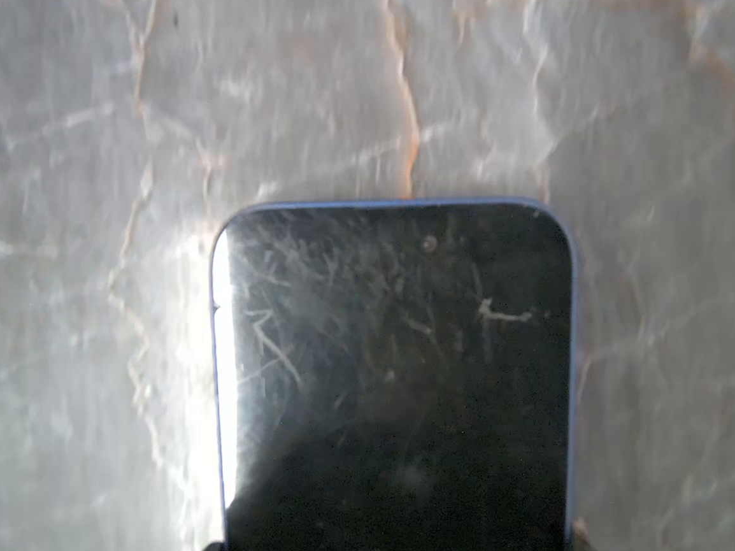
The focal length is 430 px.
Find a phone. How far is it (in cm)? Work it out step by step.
Location: (398, 315)
Edge pixels: (222, 462), (571, 458)
Size in the image = sqrt((571 - 222)^2 + (462 - 458)^2) = 349 px
Actual size: about 7.2 cm
Distance from the camera = focal length * actual size / size in the image = 430 * 7.2 / 349 = 8.9 cm
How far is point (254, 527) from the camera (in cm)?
9.1
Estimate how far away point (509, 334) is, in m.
0.09
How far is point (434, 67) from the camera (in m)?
0.09
